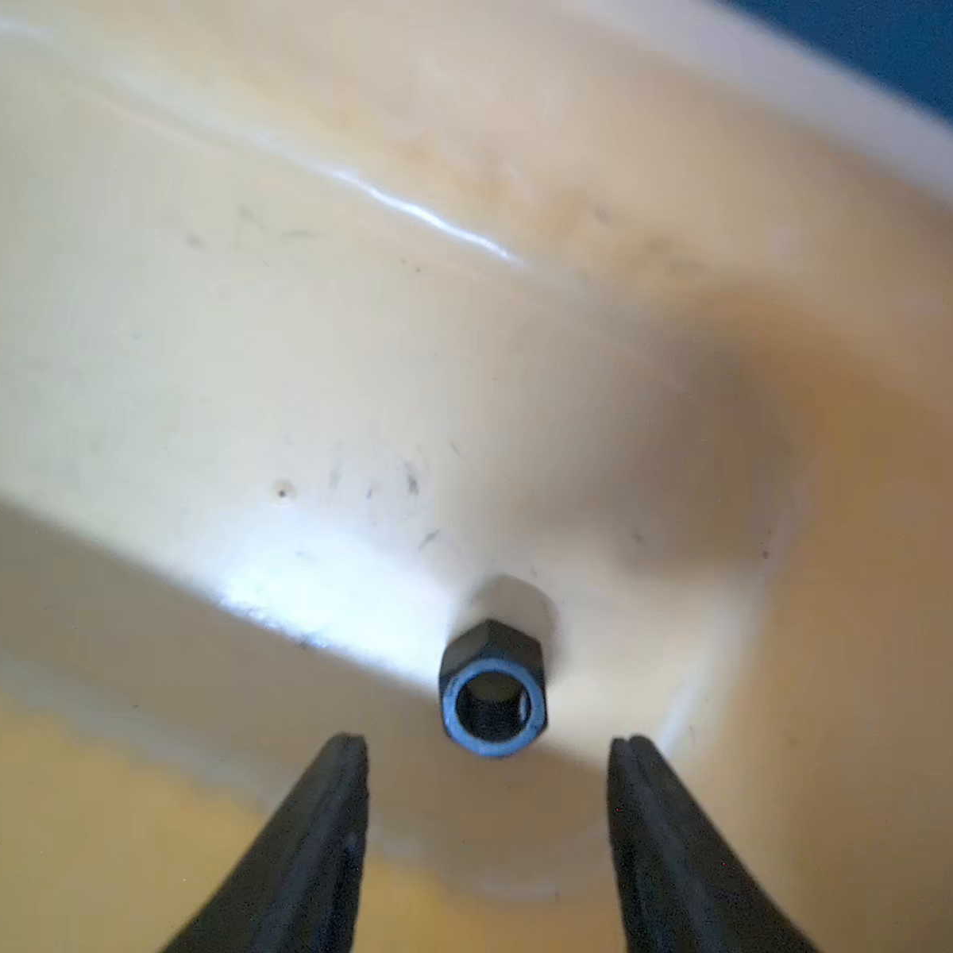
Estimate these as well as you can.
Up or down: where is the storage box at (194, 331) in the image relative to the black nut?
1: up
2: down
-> 1
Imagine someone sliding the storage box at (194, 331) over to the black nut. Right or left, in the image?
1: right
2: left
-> 1
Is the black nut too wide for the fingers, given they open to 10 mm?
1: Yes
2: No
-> 1
